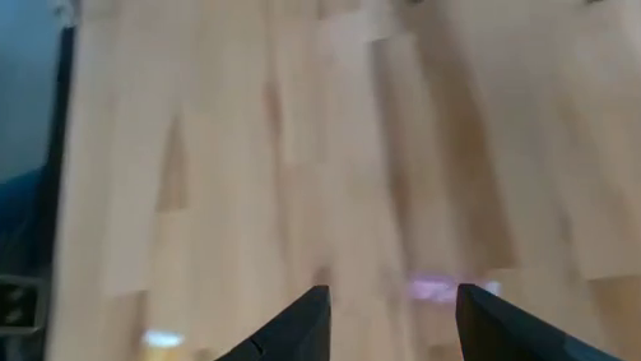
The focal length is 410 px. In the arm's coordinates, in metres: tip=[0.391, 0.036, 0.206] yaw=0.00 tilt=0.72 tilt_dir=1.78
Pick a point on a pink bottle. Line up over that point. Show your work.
Pink bottle: at (436, 290)
Going straight down, the gripper lands at: (428, 348)
Gap right in the picture ≈ 0.009 m
Gap up in the picture ≈ 0.042 m
Picture right, in the arm's axes = (cos(yaw), sin(yaw)) = (cos(0.00), sin(0.00)) = (1.000, 0.000)
Picture up, in the arm's axes = (-sin(yaw), cos(yaw)) = (0.000, 1.000)
Move = gap right * picture right + gap up * picture up = 0.009 * (1.000, 0.000) + 0.042 * (0.000, 1.000) = (0.009, 0.042) m
New position = tip + move = (0.391, 0.036) + (0.009, 0.042) = (0.400, 0.078) m
Distance to move = sqrt(0.009^2 + 0.042^2) = 0.043 m
Lined up before moving (within 0.02 m)? 0.043 >= 0.02, so no
